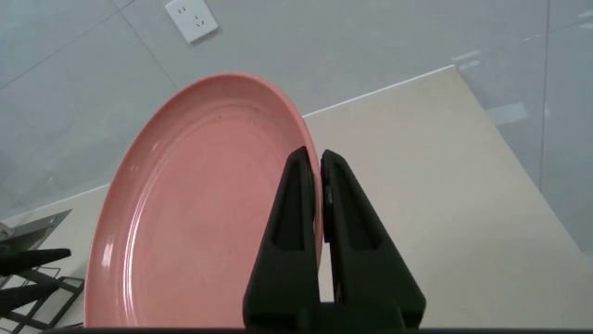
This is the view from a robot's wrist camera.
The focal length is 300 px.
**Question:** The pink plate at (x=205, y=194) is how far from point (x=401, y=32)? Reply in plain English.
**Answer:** Around 57.7 centimeters, point to point.

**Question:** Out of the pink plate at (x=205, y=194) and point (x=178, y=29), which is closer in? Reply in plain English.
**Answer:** The nearer one is the pink plate at (x=205, y=194).

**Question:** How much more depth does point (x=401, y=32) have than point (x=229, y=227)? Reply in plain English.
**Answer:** 44.1 centimeters behind.

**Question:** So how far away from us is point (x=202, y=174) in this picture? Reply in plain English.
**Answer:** About 16.7 centimeters from the camera.

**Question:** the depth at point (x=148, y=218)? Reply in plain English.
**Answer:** I'd say 17.8 centimeters.

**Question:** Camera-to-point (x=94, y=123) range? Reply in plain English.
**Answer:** Point (x=94, y=123) sits about 84.7 centimeters away.

